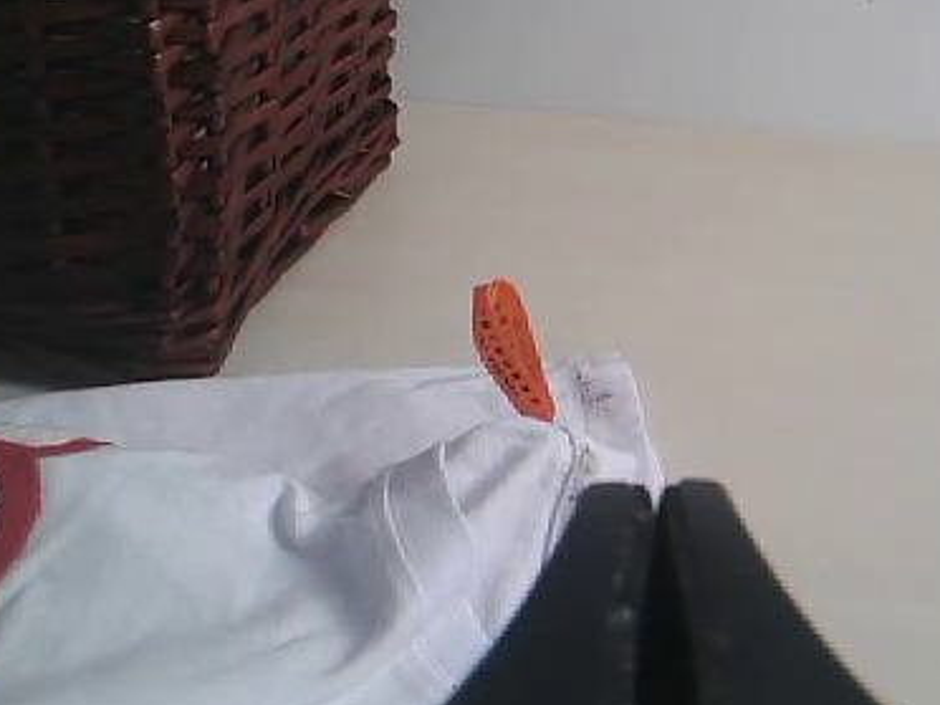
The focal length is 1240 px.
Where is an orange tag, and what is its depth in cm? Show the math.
Position in the image: (504, 332)
Edges: (488, 283), (528, 416)
Span in pixels = √((528 - 488)² + (416 - 283)²) = 139 px
Real span ≈ 4.5 cm
Distance from the camera = focal length · real span / span in pixels = 1240 · 4.5 / 139 = 40.1 cm
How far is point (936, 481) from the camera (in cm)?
44.0
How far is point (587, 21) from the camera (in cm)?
67.5
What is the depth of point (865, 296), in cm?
54.8
